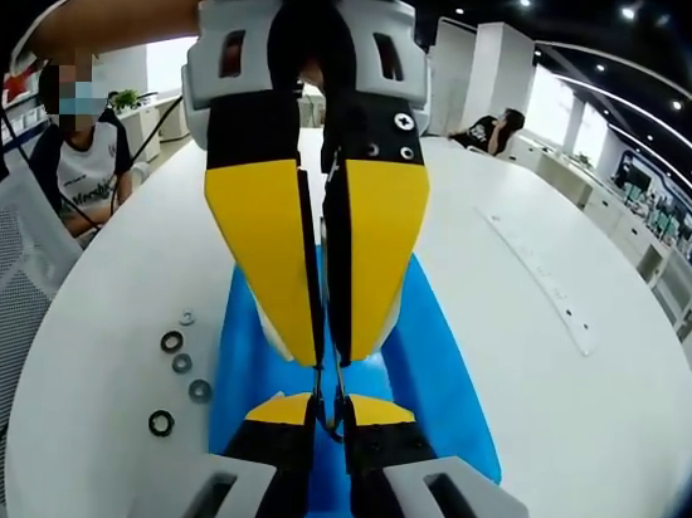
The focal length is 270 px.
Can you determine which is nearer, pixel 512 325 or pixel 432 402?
pixel 432 402

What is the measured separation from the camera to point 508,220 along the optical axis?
0.394 m

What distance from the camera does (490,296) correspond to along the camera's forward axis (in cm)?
24.1

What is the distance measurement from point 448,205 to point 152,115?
3744 mm

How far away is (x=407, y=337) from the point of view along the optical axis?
0.572 feet

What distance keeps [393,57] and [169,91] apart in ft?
16.382

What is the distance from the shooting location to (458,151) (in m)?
0.735

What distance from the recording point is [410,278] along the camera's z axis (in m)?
0.180

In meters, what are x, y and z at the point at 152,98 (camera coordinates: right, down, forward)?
(-3.039, -2.677, 2.847)

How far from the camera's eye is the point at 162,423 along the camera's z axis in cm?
11.2

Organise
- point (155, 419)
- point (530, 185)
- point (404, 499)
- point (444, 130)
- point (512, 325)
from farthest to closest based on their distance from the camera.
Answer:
point (444, 130) > point (530, 185) > point (512, 325) > point (155, 419) > point (404, 499)

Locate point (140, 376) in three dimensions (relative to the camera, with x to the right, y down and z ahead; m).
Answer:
(-0.143, 0.080, 0.131)

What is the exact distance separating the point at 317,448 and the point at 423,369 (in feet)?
0.258

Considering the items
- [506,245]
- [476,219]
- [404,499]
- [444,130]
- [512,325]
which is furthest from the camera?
[444,130]

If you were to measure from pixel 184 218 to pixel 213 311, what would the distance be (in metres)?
0.165

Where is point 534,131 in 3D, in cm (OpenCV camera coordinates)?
(320.7, -222.2, 330.0)

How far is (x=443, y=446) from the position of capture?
0.111m

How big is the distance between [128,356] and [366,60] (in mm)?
226

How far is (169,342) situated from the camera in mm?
157

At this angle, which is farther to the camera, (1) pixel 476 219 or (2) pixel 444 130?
(2) pixel 444 130

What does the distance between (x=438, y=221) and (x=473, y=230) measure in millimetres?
55

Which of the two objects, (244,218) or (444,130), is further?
(444,130)

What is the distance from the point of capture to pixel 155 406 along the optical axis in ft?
0.388
